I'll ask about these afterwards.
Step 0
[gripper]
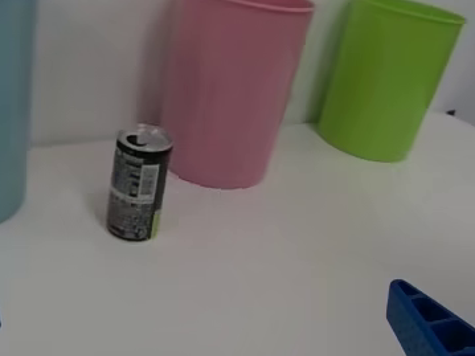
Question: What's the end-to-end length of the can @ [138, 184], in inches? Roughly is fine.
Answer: 4 inches

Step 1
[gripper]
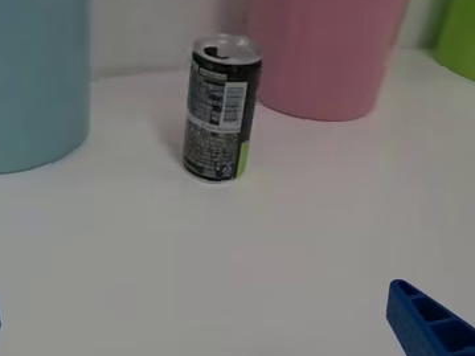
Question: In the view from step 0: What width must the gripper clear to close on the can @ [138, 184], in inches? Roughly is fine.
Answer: 2 inches

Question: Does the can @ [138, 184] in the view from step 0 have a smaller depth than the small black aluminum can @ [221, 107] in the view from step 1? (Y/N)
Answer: N

